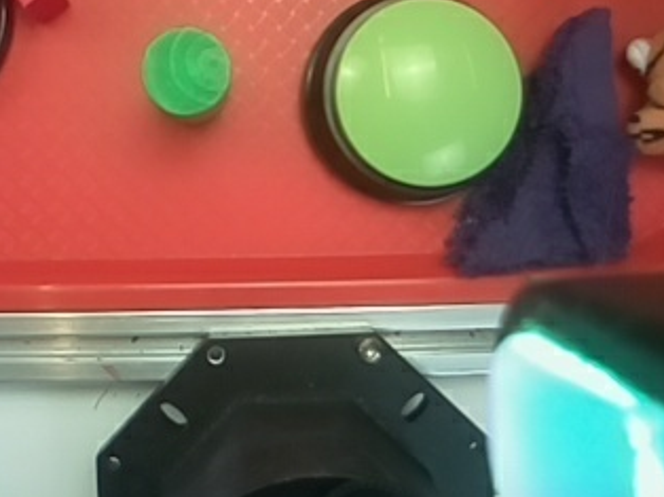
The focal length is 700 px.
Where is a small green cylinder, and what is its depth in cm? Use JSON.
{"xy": [187, 75], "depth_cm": 23.7}
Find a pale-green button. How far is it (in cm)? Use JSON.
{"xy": [426, 94], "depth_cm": 25.6}
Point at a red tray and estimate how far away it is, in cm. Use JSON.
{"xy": [227, 229], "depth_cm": 29.1}
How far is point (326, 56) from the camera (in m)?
0.27
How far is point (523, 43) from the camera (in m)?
0.29
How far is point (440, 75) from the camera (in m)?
0.26
